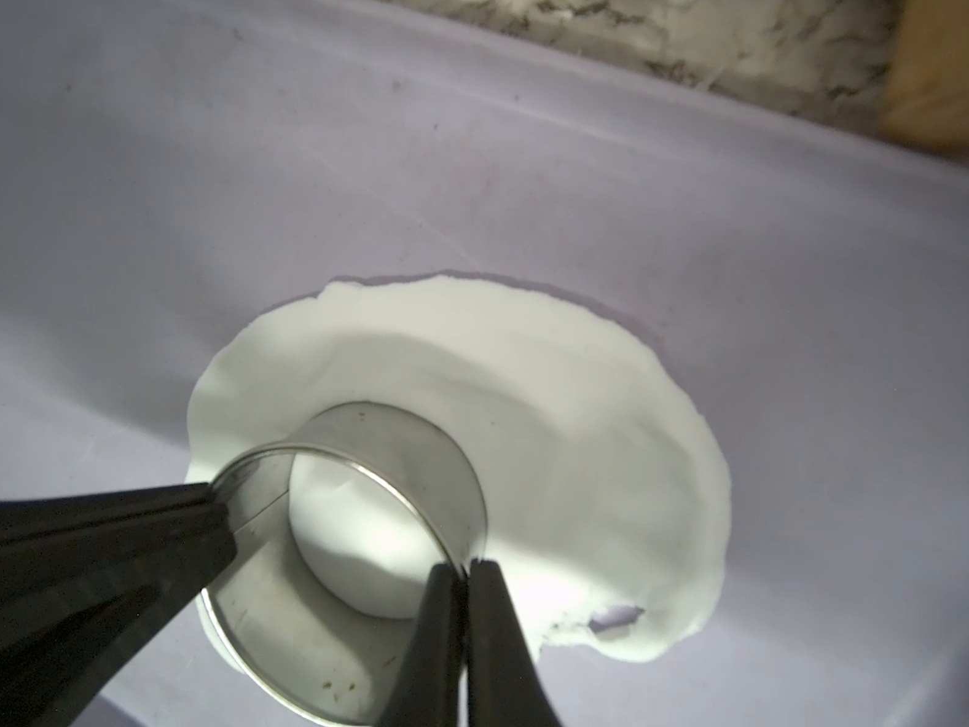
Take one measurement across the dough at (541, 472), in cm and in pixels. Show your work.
Real span: about 14.4 cm
Edges: (251, 324), (723, 565)
Span in the image = sqrt((723 - 251)^2 + (565 - 324)^2) = 530 px
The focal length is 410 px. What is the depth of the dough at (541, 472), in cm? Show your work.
Distance from the camera = focal length * real span / span in the image = 410 * 14.4 / 530 = 11.1 cm
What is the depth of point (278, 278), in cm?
12.2
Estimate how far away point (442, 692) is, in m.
0.061
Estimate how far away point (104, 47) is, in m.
0.123
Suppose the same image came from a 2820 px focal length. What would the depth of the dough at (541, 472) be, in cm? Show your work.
Distance from the camera = focal length * real span / span in the image = 2820 * 14.4 / 530 = 76.6 cm
